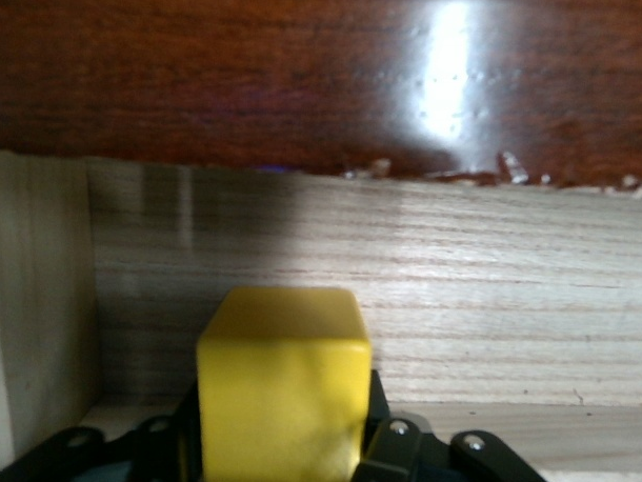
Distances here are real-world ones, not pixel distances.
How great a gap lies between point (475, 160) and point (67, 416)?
151mm

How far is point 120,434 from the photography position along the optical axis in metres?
0.142

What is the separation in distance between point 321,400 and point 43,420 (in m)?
0.087

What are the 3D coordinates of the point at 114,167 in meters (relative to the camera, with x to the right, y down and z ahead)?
(-0.074, -0.026, 0.145)

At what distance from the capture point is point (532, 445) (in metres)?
0.147

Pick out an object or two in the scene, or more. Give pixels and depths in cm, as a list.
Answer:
- yellow block [283,397]: 11.6 cm

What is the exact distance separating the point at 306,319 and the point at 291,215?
0.137 ft

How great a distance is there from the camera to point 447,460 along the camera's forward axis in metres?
0.107

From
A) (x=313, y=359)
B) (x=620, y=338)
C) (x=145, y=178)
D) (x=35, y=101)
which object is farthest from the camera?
(x=620, y=338)

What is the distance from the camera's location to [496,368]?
16.7 centimetres

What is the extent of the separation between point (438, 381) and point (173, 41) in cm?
15.5

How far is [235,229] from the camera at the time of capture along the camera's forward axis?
5.94 inches

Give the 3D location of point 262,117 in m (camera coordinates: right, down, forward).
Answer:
(-0.009, -0.019, 0.063)

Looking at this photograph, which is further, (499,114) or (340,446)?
(340,446)

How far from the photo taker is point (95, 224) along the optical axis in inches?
5.83

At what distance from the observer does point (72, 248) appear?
0.451 ft

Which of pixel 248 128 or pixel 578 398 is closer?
pixel 248 128

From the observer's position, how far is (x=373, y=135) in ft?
0.211
